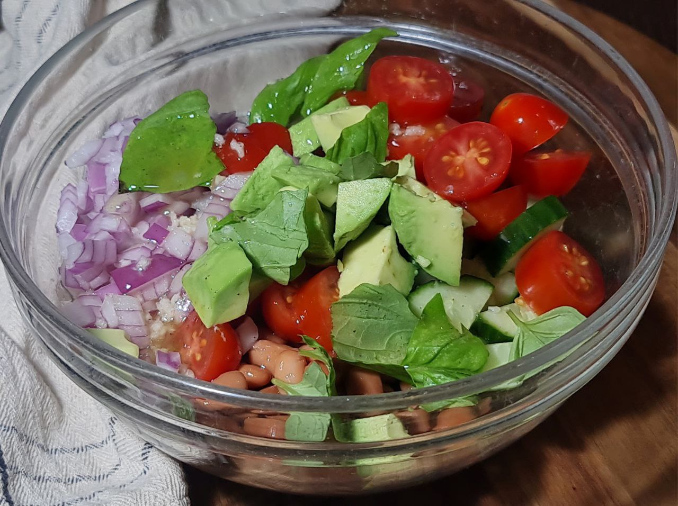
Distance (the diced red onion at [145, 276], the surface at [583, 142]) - 15.3 centimetres
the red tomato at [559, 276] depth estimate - 29.7 centimetres
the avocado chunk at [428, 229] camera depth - 29.3 centimetres
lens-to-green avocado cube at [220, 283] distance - 28.0 centimetres
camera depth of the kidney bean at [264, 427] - 25.8 centimetres
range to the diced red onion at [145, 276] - 31.4 centimetres
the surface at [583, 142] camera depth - 35.4 centimetres
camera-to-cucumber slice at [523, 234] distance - 30.7 centimetres
